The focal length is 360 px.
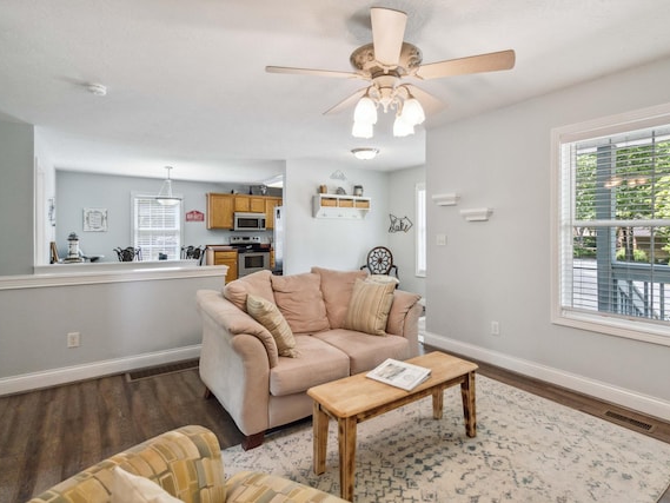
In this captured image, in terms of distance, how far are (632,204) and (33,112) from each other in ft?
17.3

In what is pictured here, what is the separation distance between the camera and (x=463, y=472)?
193 cm

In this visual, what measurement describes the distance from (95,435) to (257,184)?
6.98 metres

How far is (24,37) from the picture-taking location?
2243 mm

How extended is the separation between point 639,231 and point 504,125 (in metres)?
1.44

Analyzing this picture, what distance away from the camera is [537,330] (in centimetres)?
314

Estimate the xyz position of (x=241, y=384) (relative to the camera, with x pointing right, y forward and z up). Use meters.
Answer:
(-0.55, 2.19, -0.80)

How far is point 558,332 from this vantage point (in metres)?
3.00

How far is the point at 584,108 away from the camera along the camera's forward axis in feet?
9.20

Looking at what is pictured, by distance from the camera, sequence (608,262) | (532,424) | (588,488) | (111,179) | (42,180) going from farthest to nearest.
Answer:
(111,179), (42,180), (608,262), (532,424), (588,488)

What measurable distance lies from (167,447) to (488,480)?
1624 millimetres

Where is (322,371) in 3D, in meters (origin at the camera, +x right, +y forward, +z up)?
(-0.08, 2.39, -0.79)

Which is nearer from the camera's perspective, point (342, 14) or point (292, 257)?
point (342, 14)

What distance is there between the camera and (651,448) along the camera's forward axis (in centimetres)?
209

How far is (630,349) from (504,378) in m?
0.97

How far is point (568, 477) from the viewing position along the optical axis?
1.87m

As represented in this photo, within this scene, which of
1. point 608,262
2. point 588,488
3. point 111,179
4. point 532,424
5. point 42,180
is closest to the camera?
point 588,488

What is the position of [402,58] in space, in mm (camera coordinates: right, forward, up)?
(376, 2014, 1077)

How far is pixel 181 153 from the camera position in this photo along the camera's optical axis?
5.45 m

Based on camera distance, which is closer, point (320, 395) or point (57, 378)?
point (320, 395)

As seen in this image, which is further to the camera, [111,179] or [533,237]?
[111,179]

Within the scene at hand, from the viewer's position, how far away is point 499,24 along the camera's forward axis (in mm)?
2022

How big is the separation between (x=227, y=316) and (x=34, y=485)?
1.25 metres
